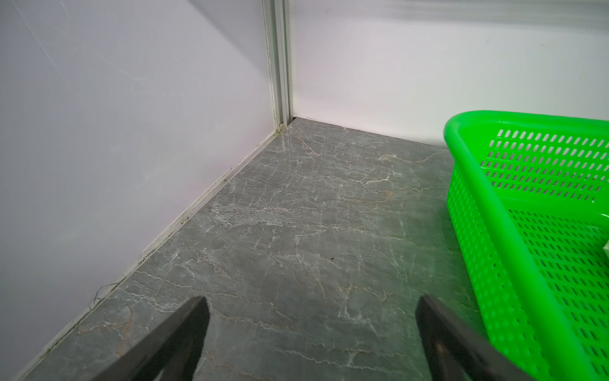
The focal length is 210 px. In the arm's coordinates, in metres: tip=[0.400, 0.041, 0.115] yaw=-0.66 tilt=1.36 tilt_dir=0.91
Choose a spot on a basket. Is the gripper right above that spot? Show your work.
Basket: pixel (468, 184)
Spot straight below the gripper: (305, 376)
Gap right in the picture ≈ 0.126 m
Gap up in the picture ≈ 0.087 m
Picture right, in the arm's axes = (cos(yaw), sin(yaw)) = (cos(-0.66), sin(-0.66)) = (0.790, -0.613)
Picture up, in the arm's axes = (-sin(yaw), cos(yaw)) = (0.613, 0.790)
Move = gap right * picture right + gap up * picture up = 0.126 * (0.790, -0.613) + 0.087 * (0.613, 0.790) = (0.153, -0.009) m
New position = tip + move = (0.400, 0.041) + (0.153, -0.009) = (0.553, 0.032) m
Length of the move = sqrt(0.153^2 + (-0.009)^2) = 0.153 m
Lined up (within 0.02 m)? 0.153 >= 0.02, so no
